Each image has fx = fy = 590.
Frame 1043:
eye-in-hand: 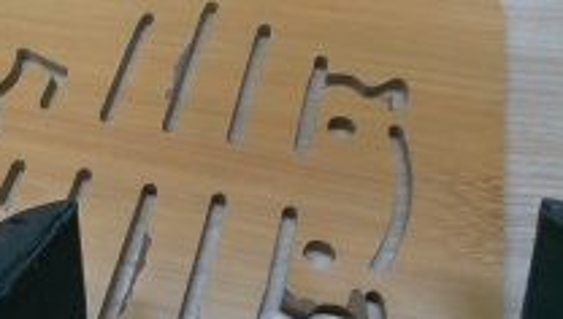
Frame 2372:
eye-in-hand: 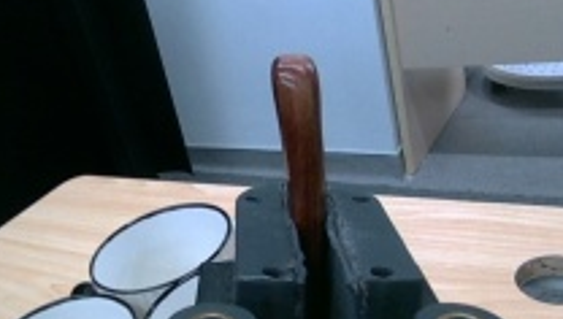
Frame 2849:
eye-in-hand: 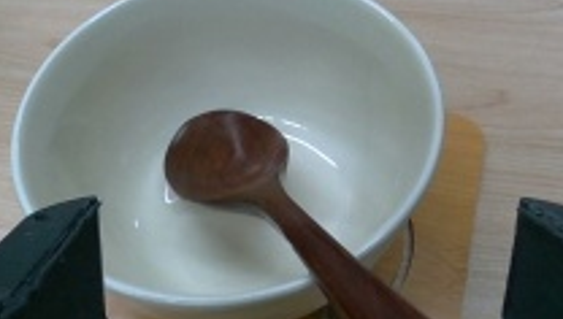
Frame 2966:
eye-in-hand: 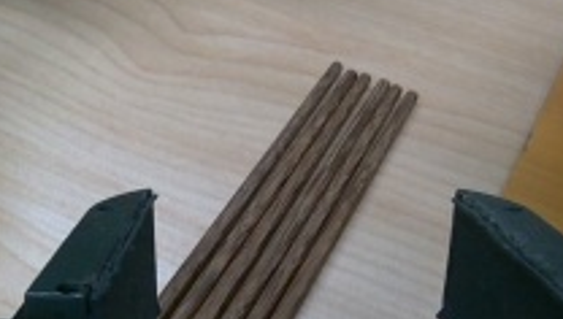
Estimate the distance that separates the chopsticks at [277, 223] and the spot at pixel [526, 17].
13.4 centimetres
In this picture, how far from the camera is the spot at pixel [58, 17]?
24.3 centimetres
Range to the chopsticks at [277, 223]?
18.1 centimetres
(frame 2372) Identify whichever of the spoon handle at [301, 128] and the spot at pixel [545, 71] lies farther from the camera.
The spot at pixel [545, 71]
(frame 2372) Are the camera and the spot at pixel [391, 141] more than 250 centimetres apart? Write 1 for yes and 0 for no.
0
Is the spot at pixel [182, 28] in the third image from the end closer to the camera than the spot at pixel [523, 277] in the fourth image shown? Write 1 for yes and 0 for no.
0
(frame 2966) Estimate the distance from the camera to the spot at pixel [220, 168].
19.7 centimetres
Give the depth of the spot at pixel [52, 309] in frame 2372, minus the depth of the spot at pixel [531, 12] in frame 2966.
6.9 centimetres
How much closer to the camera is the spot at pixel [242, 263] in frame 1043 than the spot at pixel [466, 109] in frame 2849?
13.0 centimetres
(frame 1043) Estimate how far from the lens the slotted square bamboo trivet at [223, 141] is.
13.3 centimetres
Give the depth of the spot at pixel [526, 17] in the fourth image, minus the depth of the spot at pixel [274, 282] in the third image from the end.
16.1 centimetres
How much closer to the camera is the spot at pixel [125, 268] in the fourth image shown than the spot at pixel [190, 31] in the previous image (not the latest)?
12.8 centimetres
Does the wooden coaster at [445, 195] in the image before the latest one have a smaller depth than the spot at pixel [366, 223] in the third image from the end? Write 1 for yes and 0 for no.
0
